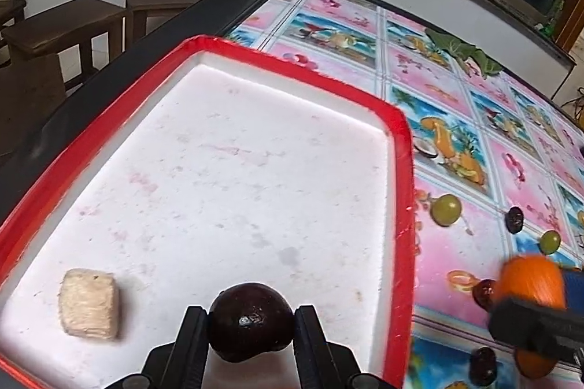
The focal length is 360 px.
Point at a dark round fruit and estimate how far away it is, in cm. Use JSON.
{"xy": [250, 320], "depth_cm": 11.2}
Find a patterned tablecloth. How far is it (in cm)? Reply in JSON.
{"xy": [487, 147], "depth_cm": 35.7}
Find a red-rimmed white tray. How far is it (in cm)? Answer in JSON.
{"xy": [400, 215], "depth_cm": 22.5}
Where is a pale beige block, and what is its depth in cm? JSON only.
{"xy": [90, 311], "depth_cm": 13.7}
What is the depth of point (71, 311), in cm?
13.5
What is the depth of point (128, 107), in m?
0.23
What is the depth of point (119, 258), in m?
0.18
